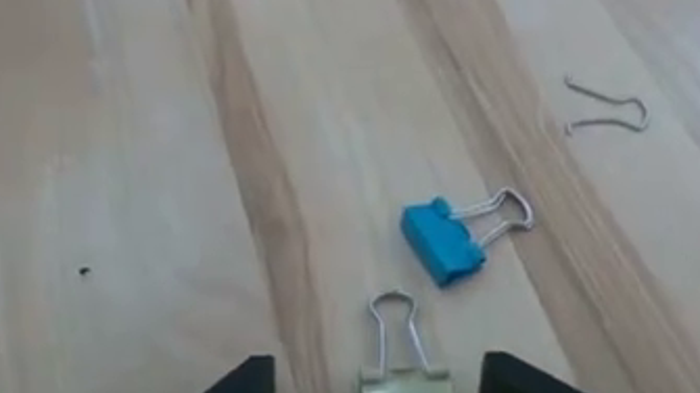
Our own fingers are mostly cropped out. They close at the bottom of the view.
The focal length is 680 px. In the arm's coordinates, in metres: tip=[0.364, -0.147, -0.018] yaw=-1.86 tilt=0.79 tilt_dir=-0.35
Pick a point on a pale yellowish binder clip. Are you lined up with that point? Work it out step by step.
Pale yellowish binder clip: at (408, 387)
Where the gripper would land if lowered vertically: (373, 377)
Offset right in the picture ≈ 0.005 m
Offset up in the picture ≈ -0.003 m
Picture right, in the arm's axes = (cos(yaw), sin(yaw)) = (cos(-1.86), sin(-1.86)) = (-0.285, -0.958)
Picture up, in the arm's axes = (-sin(yaw), cos(yaw)) = (0.958, -0.285)
Move = offset right * picture right + offset up * picture up = 0.005 * (-0.285, -0.958) + (-0.003) * (0.958, -0.285) = (-0.004, -0.004) m
New position = tip + move = (0.364, -0.147) + (-0.004, -0.004) = (0.360, -0.151) m
Length of the move = sqrt((-0.004)^2 + (-0.004)^2) = 0.006 m
Lined up (within 0.02 m)? 0.006 < 0.02, so yes
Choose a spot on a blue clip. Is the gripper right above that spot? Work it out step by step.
Blue clip: at (458, 235)
Where the gripper would land if lowered vertically: (373, 377)
Offset right in the picture ≈ 0.019 m
Offset up in the picture ≈ 0.031 m
Picture right, in the arm's axes = (cos(yaw), sin(yaw)) = (cos(-1.86), sin(-1.86)) = (-0.285, -0.958)
Picture up, in the arm's axes = (-sin(yaw), cos(yaw)) = (0.958, -0.285)
Move = offset right * picture right + offset up * picture up = 0.019 * (-0.285, -0.958) + 0.031 * (0.958, -0.285) = (0.024, -0.027) m
New position = tip + move = (0.364, -0.147) + (0.024, -0.027) = (0.388, -0.174) m
Length of the move = sqrt(0.024^2 + (-0.027)^2) = 0.036 m
Lined up (within 0.02 m)? 0.036 >= 0.02, so no
